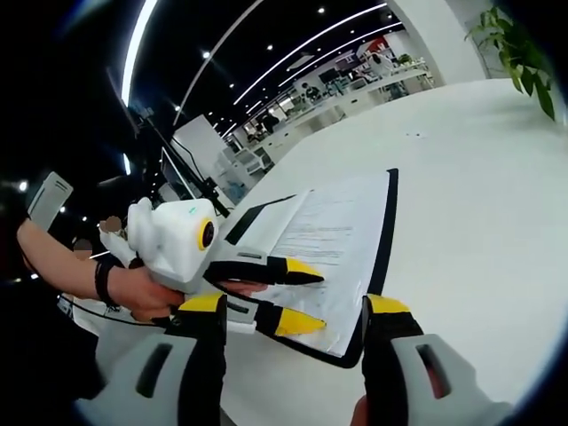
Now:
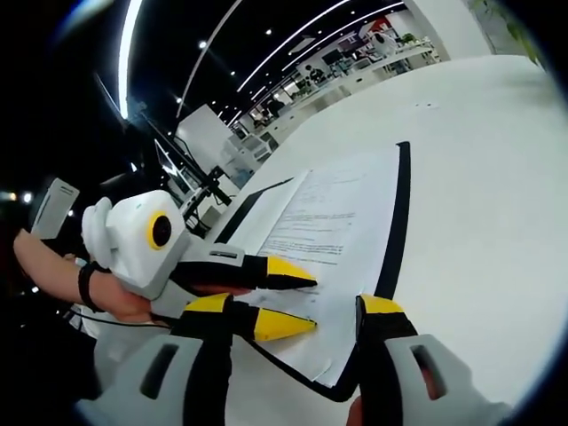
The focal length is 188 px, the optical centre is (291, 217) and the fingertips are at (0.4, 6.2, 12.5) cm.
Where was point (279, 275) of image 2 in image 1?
[297, 272]
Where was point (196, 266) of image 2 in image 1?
[227, 265]
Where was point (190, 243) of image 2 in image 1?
[220, 246]
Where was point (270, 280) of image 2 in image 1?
[288, 276]
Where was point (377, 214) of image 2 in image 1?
[370, 228]
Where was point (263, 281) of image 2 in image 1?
[281, 278]
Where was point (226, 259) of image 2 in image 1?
[253, 259]
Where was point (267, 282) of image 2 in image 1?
[285, 278]
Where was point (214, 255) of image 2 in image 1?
[242, 256]
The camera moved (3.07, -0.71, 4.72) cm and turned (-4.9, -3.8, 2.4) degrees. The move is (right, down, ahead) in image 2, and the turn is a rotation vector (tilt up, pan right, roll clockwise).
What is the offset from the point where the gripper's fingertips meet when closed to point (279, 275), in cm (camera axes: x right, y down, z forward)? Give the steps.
In image 1: (297, 272)
Lens distortion: small
Corrected for the turn = (297, 272) rotated by (4.9, 3.8, -2.4) degrees = (311, 255)
Shift in x = 311 − 279 = 32 px
Pixels from centre = 311 − 291 = 20 px
Depth = (focal length × move right − pixels from centre × move ahead) ÷ shift = (188 × 3.07 − 20 × 4.72) ÷ 32 = (577.16 − 94.4) ÷ 32 = 482.76 ÷ 32 = 15.1 cm
Right of the camera = (x − centre x) × depth ÷ focal length = (279 − 291) × 15.1 ÷ 188 = -1.0 cm
Down from the camera = (y − centre y) × depth ÷ focal length = (275 − 217) × 15.1 ÷ 188 = 4.7 cm
Offset = (right, down, depth) − fingertips = (-1.0, 4.7, 15.1) − (0.4, 6.2, 12.5) = (-1.4, -1.5, 2.6) cm
Between the fingers? no
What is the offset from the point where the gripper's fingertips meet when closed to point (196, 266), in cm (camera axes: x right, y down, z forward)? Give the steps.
In image 1: (227, 265)
Lens distortion: too large to triangulate
Depth ≈ 14.9 cm
Right of the camera ≈ -8.5 cm
Down from the camera ≈ 4.4 cm
Offset = (right, down, depth) − fingertips = (-8.5, 4.4, 14.9) − (0.4, 6.2, 12.5) = (-8.9, -1.8, 2.4) cm
Between the fingers? no
